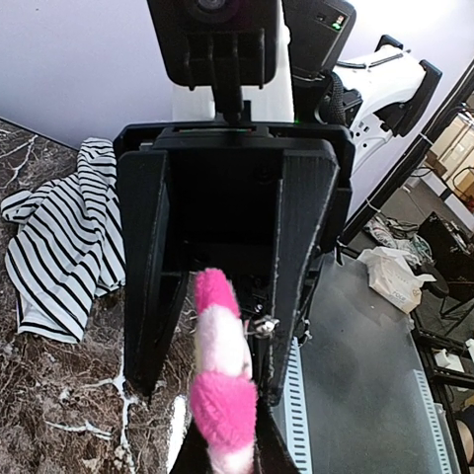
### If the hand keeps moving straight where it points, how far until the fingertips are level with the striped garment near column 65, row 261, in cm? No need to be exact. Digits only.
29

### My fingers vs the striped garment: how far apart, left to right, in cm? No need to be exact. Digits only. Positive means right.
-20

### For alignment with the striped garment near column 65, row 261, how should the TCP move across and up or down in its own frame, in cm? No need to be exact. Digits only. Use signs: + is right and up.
(-20, -11)

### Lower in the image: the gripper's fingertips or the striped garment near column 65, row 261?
the gripper's fingertips

